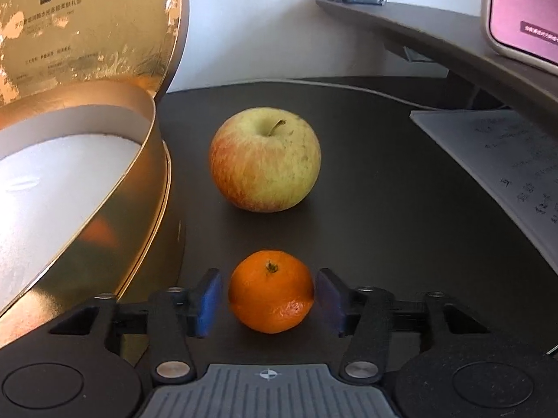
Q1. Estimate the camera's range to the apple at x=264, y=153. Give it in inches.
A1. Its depth is about 7.7 inches.

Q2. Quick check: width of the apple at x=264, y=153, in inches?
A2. I'd estimate 2.9 inches.

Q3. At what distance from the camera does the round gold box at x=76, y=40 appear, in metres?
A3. The depth is 0.295 metres.

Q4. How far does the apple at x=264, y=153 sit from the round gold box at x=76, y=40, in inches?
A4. Roughly 11.6 inches.

